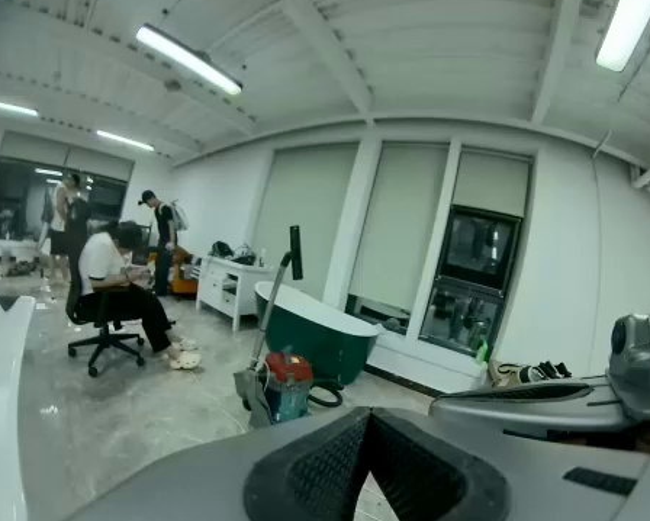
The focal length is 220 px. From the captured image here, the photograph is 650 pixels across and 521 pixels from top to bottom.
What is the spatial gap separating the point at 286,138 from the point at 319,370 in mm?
3060

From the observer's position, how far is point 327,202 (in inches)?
108.14

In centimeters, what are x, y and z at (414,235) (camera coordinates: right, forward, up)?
(89.3, 212.0, 27.2)

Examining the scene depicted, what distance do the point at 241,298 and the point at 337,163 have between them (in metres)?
2.002

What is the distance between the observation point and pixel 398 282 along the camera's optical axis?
214.1 cm

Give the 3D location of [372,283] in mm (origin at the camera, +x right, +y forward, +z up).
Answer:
(500, 2292, -242)

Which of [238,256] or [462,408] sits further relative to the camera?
[238,256]

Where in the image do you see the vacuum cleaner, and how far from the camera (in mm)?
(286, 383), 1029 mm

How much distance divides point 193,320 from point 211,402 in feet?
5.307

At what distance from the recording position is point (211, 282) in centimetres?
248.4

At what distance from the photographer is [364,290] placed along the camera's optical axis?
232.8 cm

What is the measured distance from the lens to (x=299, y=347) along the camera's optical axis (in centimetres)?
174.1

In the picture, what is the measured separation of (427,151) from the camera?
7.091 feet

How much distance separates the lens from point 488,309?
169.0 cm

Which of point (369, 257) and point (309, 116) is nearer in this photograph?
point (369, 257)

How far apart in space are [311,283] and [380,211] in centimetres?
118.4

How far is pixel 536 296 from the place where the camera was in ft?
4.213

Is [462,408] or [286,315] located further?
[286,315]
